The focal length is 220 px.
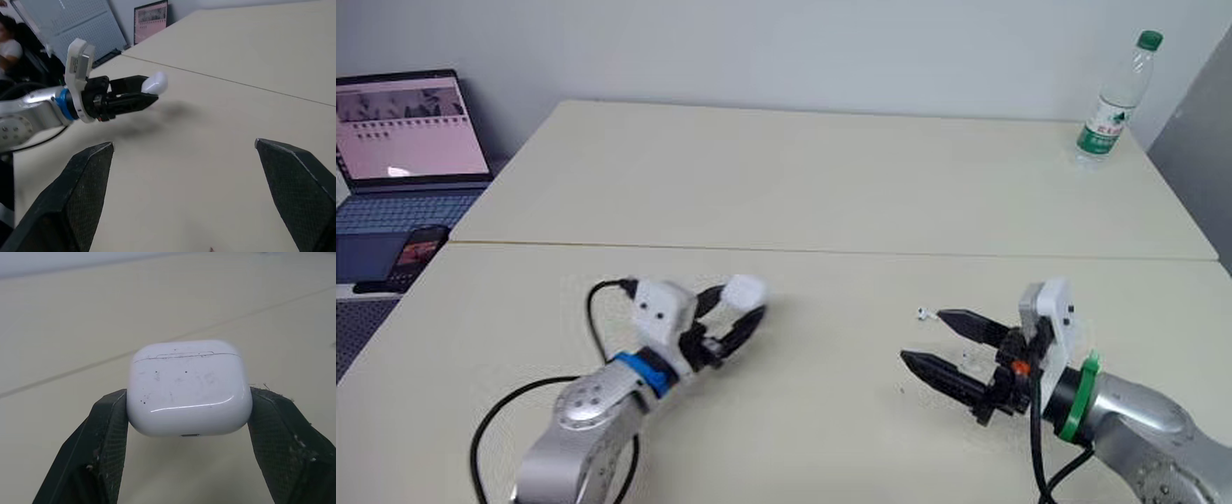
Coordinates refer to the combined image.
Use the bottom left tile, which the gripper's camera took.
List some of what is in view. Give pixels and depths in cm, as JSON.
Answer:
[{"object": "white rounded plastic earbud case", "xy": [189, 388], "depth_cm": 8.5}]

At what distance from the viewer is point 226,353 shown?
9.6cm

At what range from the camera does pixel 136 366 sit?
0.09 metres

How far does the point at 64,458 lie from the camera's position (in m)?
0.06

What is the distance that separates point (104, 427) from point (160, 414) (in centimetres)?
2.2

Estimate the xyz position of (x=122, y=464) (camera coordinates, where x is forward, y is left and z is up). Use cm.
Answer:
(7.9, 1.6, -3.1)

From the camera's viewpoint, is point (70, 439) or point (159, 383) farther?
point (159, 383)

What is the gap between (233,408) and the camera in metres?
0.08

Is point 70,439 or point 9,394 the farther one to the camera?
point 9,394

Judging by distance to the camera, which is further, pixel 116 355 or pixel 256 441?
pixel 116 355

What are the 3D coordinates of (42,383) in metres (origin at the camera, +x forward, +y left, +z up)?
(0.209, 0.118, -0.005)

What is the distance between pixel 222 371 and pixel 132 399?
3.7 cm

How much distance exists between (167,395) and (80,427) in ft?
0.10

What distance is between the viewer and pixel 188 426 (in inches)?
3.21

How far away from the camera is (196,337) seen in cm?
26.3

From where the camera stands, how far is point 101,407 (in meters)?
0.08

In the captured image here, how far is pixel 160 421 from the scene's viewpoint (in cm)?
8.1
